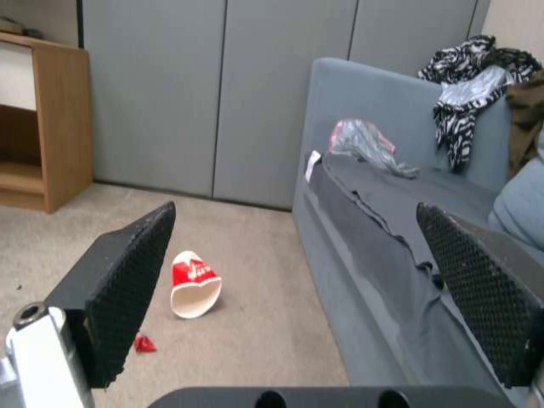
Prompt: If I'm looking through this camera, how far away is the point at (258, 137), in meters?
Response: 1.319

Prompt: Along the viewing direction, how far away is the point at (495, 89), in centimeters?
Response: 101.0

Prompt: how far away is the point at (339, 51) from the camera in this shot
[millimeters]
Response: 1253

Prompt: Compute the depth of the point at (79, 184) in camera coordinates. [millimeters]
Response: 1151

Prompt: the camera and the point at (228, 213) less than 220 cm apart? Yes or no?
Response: Yes.

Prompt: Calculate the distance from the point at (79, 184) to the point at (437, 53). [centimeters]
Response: 163.5

